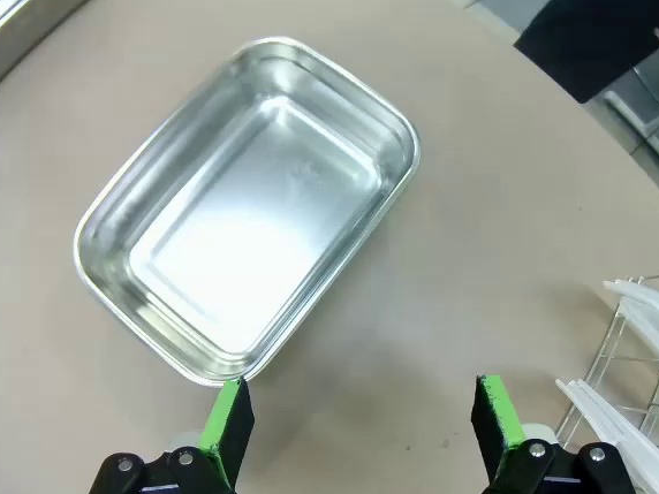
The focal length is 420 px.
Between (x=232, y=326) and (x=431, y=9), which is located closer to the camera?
(x=232, y=326)

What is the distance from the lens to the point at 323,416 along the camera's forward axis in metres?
0.25

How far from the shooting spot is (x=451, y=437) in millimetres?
250

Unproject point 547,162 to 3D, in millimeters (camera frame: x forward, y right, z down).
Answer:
(298, 173, -68)

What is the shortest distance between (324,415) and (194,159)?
7.26 inches

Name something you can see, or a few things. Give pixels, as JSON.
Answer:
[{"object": "wire rack", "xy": [645, 363]}]

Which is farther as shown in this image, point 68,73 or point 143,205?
point 68,73

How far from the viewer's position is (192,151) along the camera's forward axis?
0.26 meters

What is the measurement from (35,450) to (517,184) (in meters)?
0.41

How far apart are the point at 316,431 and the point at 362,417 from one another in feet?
0.10

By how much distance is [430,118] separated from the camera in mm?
293

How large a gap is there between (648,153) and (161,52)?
1.82 metres

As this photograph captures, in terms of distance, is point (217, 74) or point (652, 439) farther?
point (652, 439)

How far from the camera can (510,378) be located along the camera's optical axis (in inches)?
10.29

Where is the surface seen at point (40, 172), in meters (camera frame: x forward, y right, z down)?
(0.257, -0.215, -0.057)

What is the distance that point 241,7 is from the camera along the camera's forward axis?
29.9cm

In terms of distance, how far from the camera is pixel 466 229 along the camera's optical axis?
0.914ft

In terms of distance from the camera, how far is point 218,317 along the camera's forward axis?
0.825ft
